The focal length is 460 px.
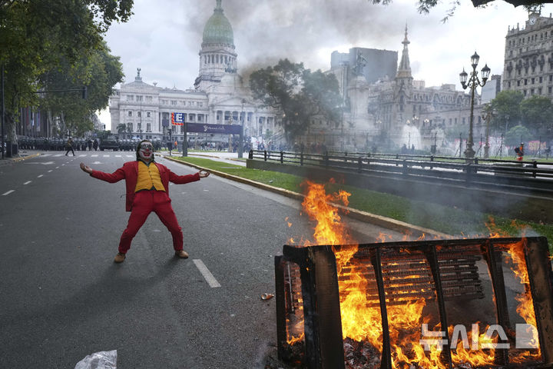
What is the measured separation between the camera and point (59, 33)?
62.4ft

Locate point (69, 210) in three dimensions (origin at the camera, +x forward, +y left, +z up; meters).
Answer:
(9.65, 4.36, -0.54)

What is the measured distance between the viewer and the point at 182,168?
24891 millimetres

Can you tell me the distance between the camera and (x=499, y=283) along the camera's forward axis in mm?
2881

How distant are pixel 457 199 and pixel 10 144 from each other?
31.4m

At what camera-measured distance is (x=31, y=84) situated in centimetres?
3669

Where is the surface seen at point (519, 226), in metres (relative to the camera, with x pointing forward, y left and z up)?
(7.77, -4.12, -0.71)

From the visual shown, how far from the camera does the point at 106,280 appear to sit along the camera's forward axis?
15.8ft

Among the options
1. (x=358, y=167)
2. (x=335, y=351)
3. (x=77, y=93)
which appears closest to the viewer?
(x=335, y=351)

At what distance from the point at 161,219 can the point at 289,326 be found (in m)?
3.03

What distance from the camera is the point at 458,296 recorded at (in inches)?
125

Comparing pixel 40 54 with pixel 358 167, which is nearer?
pixel 358 167

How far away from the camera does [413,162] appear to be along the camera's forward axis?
486 inches

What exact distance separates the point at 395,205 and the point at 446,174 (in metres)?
2.37

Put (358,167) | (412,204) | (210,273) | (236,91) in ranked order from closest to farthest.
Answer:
(210,273)
(412,204)
(358,167)
(236,91)

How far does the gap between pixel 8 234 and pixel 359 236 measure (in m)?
5.43

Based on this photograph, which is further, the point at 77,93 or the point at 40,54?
the point at 77,93

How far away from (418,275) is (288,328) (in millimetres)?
934

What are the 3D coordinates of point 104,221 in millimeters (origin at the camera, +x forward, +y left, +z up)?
(8391, 3142, -682)

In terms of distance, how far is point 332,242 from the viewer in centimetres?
415

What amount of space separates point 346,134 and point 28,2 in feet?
127

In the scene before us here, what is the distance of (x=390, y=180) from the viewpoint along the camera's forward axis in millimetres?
12586

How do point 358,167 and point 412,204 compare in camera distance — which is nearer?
point 412,204
